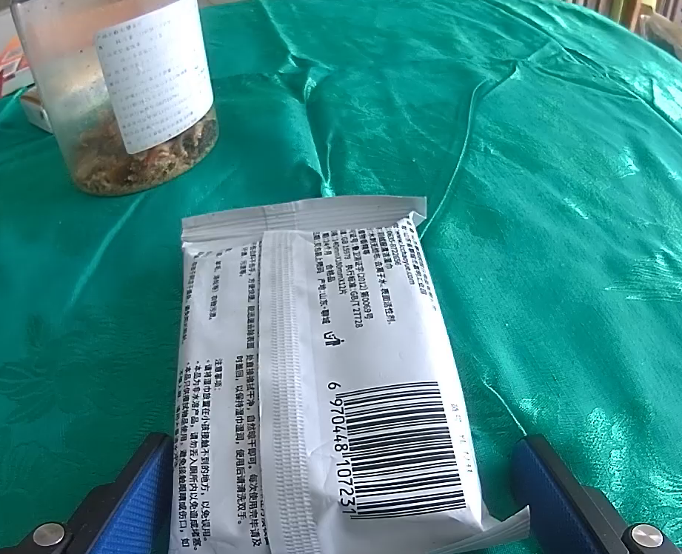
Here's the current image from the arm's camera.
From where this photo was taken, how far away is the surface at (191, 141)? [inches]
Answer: Maybe 7.7 inches.
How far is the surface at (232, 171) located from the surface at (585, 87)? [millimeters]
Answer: 246 millimeters
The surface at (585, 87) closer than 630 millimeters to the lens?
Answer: yep
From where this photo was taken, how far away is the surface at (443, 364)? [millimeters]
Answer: The surface at (443, 364) sits about 105 millimeters away.
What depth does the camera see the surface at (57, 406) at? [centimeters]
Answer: Roughly 12.0 centimeters from the viewpoint.
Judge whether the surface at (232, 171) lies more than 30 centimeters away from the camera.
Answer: nope
